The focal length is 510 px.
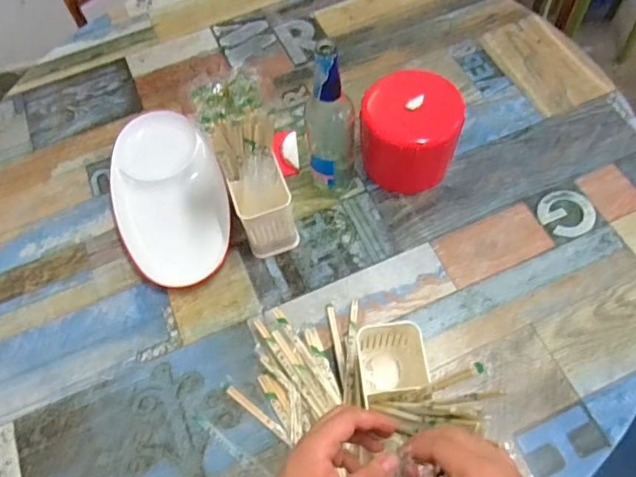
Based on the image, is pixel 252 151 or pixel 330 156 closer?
pixel 252 151

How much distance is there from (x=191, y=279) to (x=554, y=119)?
2.117 feet

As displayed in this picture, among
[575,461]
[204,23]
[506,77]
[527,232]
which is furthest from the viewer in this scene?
[204,23]

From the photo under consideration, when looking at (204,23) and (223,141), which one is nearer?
(223,141)

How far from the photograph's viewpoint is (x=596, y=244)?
75.4 cm

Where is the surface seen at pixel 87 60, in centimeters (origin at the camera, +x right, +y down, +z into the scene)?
(-43.4, -33.4, 96.7)

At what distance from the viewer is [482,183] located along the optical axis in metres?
0.811

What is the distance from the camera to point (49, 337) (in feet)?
2.415

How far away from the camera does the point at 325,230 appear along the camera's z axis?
0.792m

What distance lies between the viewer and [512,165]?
82.2 cm

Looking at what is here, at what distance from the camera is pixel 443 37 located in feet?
3.162

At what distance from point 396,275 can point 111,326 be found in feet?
1.375

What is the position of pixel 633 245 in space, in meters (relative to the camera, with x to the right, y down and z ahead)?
(0.459, 0.010, 0.747)

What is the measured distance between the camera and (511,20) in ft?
3.132

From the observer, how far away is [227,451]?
0.654 m

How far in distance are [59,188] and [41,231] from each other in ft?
0.270

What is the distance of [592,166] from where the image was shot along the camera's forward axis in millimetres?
812

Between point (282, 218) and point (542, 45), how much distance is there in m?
0.596

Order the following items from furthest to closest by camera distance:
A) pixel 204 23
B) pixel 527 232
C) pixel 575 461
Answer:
1. pixel 204 23
2. pixel 527 232
3. pixel 575 461

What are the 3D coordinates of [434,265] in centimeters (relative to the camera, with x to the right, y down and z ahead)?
(17.0, 3.9, 75.2)

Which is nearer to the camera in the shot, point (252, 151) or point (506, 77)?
point (252, 151)

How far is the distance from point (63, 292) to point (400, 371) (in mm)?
505

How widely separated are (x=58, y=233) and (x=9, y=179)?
0.472ft
